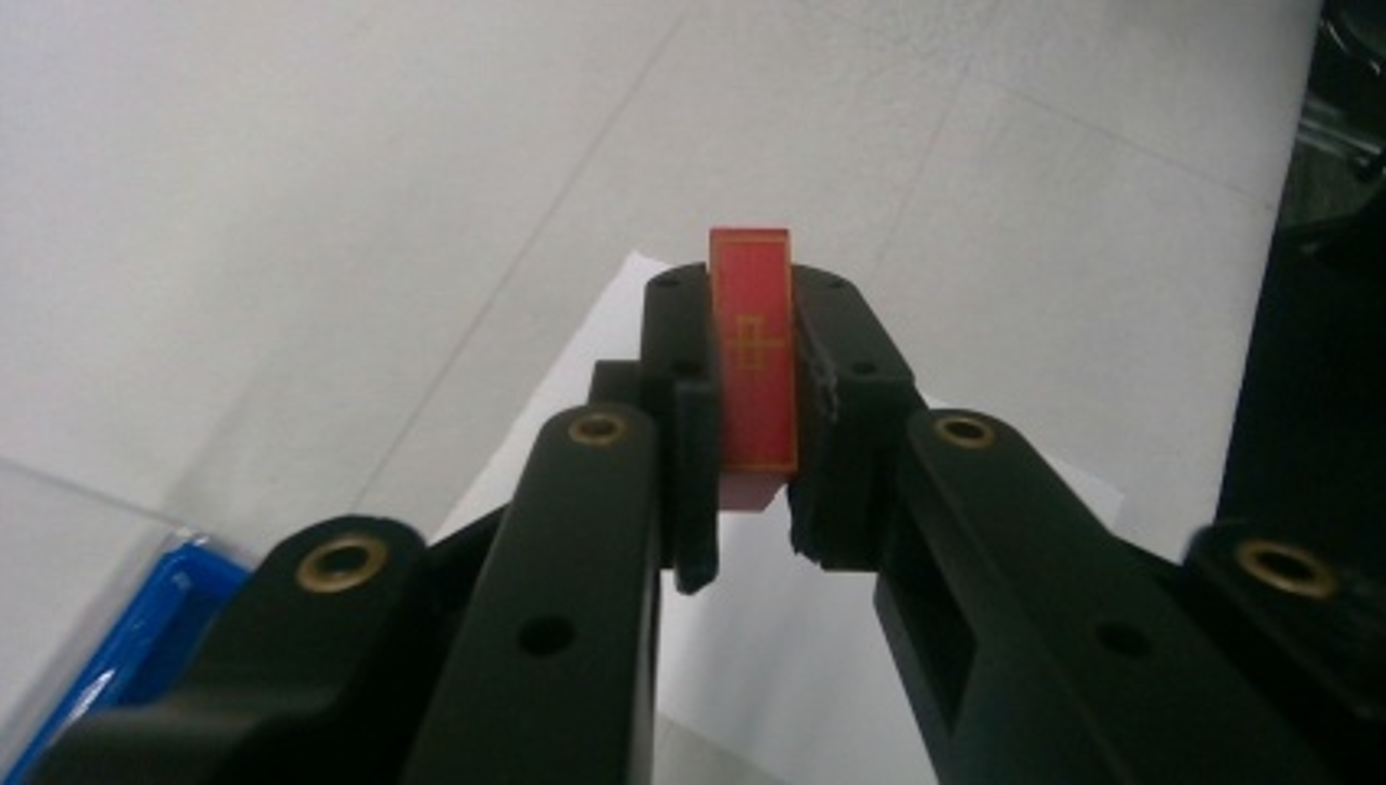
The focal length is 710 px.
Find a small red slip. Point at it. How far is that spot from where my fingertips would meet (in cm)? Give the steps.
Where the fingertips would meet: pixel (724, 361), depth: about 10.8 cm
Small red slip: pixel (753, 299), depth: about 10.6 cm
Ahead = object depth - fingertip depth = 10.6 - 10.8 = -0.2 cm
Right of the fingertips: about 0.4 cm
Down from the fingertips: about -0.9 cm
Total distance = sqrt(ahead^2 + right^2 + down^2) = sqrt((-0.2)^2 + 0.4^2 + (-0.9)^2) = 1.0 cm
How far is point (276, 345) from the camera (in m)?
0.186
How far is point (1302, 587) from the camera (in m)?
0.062
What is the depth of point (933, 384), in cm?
19.5
